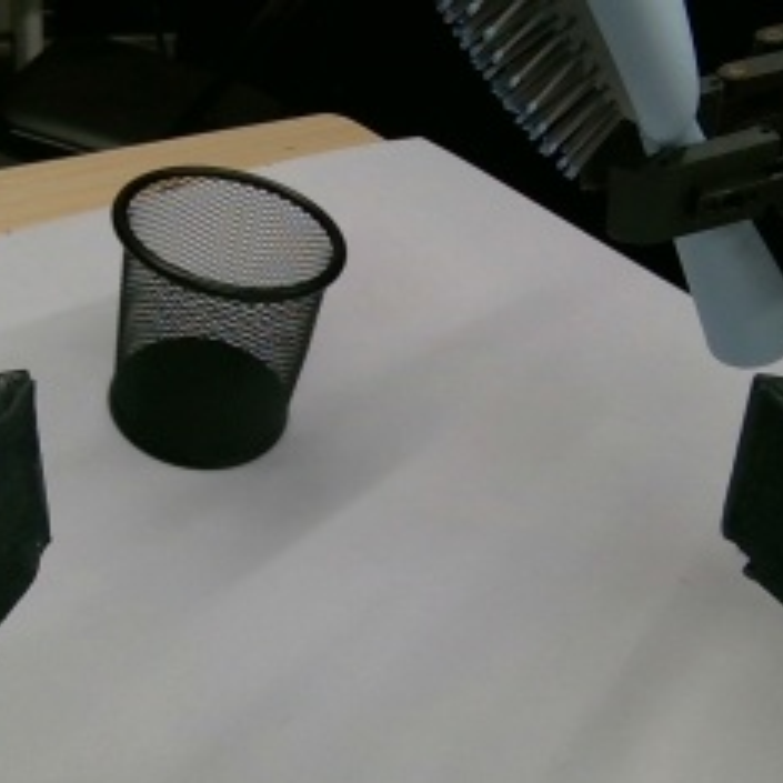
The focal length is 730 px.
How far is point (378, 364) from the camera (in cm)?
39.9
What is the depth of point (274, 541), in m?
0.298
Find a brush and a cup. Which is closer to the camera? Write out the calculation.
Brush: pixel (588, 61), depth ≈ 15.3 cm
Cup: pixel (234, 248), depth ≈ 33.2 cm
Depths: 15.3 < 33.2
Closer: brush
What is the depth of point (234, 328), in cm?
26.3
